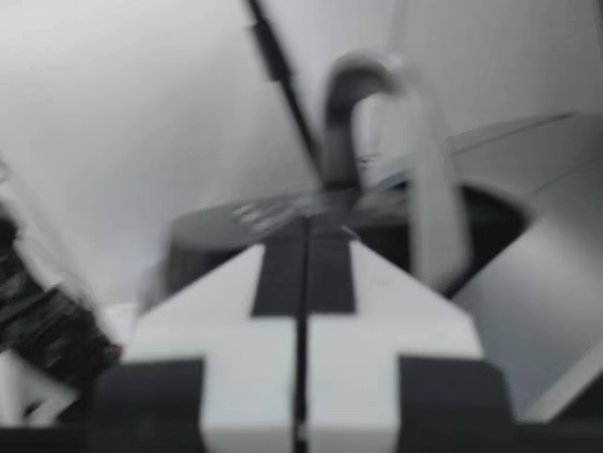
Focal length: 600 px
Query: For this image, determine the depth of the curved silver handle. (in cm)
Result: 67.7
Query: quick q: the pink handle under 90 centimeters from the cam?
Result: not in view
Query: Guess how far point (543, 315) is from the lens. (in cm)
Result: 22.1
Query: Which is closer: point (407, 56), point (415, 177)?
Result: point (415, 177)
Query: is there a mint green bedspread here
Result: no
